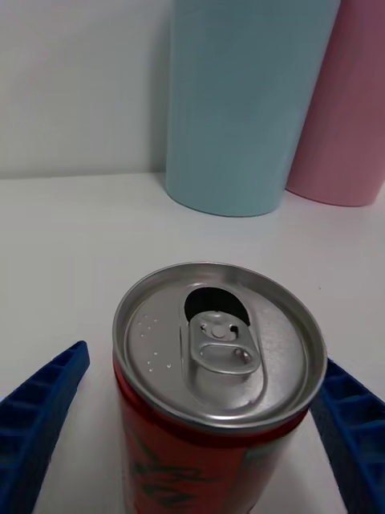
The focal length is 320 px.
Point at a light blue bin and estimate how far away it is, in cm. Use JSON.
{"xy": [241, 93], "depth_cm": 28.3}
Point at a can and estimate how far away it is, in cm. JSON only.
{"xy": [208, 384], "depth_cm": 6.8}
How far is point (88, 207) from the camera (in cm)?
34.5
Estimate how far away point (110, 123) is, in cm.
39.3
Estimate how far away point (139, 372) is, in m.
0.07
